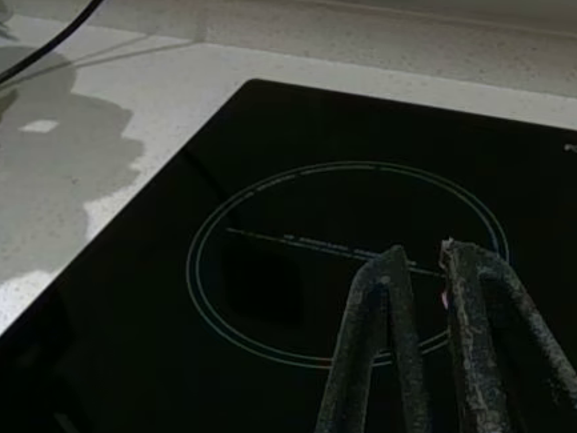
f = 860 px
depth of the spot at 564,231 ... 51.4 cm
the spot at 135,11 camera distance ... 79.5 cm
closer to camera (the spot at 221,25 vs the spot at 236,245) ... the spot at 236,245
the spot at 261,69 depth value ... 71.6 cm
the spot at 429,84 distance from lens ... 66.7 cm
